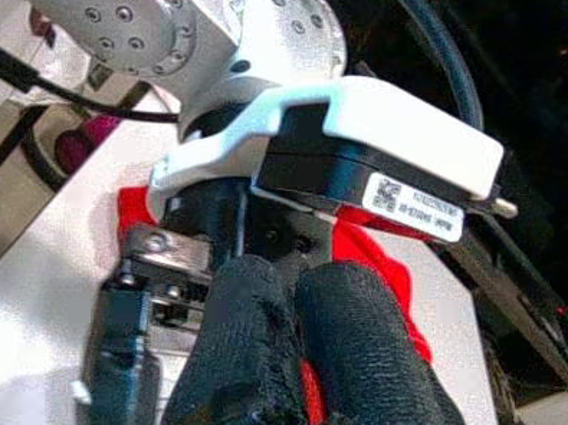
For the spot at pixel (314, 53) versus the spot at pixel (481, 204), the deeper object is the spot at pixel (314, 53).
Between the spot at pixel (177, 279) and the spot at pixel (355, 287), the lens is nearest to the spot at pixel (355, 287).
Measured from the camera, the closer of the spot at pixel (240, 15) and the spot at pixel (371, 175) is the spot at pixel (371, 175).
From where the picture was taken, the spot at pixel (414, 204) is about 12.8 centimetres away.
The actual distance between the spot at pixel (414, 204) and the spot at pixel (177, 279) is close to 7.6 centimetres.
